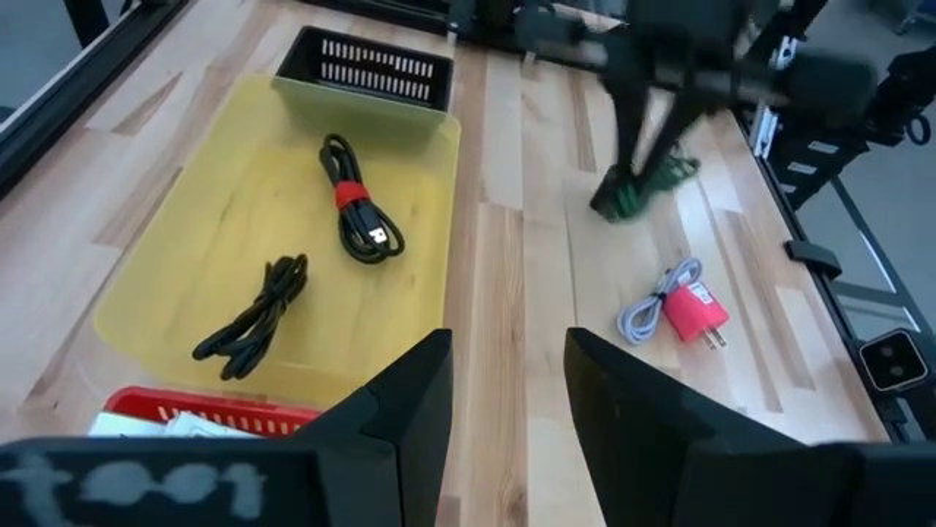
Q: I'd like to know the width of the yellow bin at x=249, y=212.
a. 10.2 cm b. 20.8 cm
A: b.
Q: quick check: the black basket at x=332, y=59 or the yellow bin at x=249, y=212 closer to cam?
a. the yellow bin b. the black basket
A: a.
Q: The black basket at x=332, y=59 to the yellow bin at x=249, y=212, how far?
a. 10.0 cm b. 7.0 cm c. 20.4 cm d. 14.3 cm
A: c.
